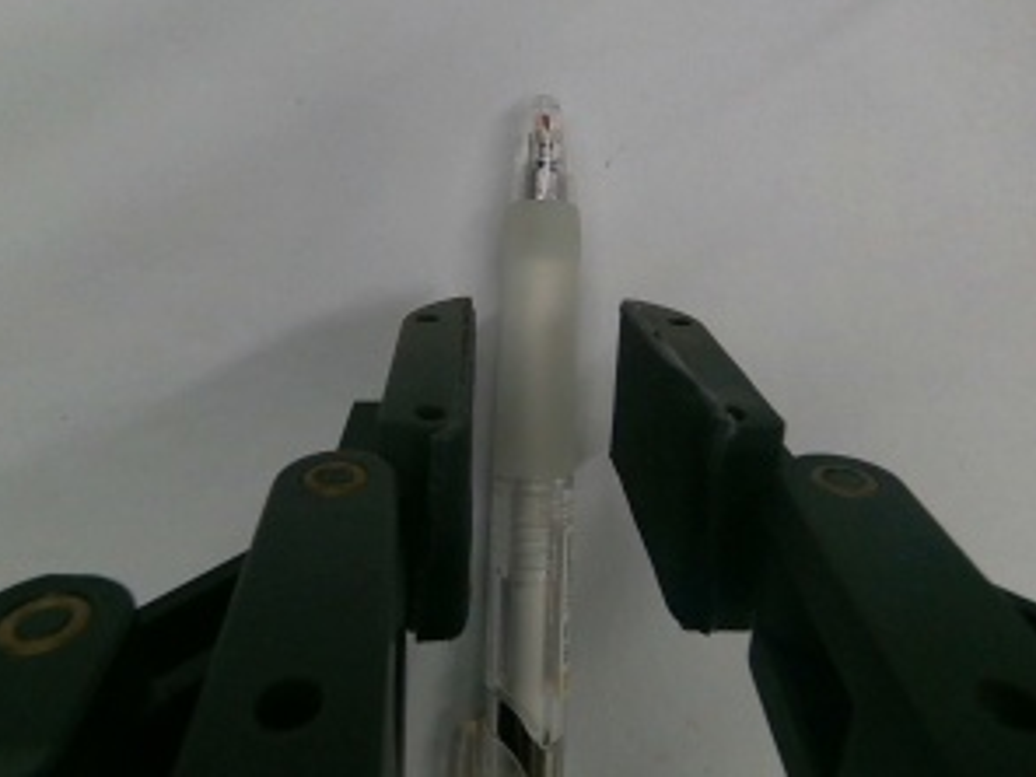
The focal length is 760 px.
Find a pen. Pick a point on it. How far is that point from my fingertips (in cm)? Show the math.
Where the fingertips would meet: at (561, 370), depth: about 11.2 cm
Pen: at (526, 645), depth: about 9.5 cm
Ahead = object depth - fingertip depth = 9.5 - 11.2 = -1.7 cm
Right of the fingertips: about -0.6 cm
Down from the fingertips: about 3.4 cm
Straight-line distance = sqrt(ahead^2 + right^2 + down^2) = sqrt((-1.7)^2 + (-0.6)^2 + 3.4^2) = 3.8 cm
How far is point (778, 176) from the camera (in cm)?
12.2
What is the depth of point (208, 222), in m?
0.108
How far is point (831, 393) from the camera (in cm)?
12.3
